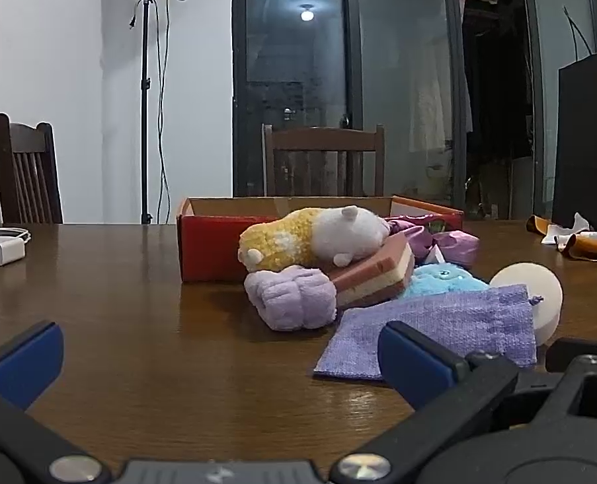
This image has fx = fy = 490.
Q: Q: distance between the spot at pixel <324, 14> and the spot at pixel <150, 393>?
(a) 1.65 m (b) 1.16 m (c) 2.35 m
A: (c) 2.35 m
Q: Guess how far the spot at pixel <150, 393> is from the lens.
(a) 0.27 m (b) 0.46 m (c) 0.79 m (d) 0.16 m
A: (a) 0.27 m
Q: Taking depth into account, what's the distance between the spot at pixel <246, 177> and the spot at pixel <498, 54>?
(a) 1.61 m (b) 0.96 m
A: (a) 1.61 m
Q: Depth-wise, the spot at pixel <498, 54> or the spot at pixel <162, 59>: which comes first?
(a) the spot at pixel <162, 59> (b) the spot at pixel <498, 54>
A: (a) the spot at pixel <162, 59>
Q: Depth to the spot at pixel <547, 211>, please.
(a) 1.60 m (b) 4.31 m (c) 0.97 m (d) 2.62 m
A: (d) 2.62 m
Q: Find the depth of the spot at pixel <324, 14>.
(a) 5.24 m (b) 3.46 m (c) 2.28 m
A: (c) 2.28 m
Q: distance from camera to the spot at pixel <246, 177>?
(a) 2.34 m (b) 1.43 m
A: (a) 2.34 m
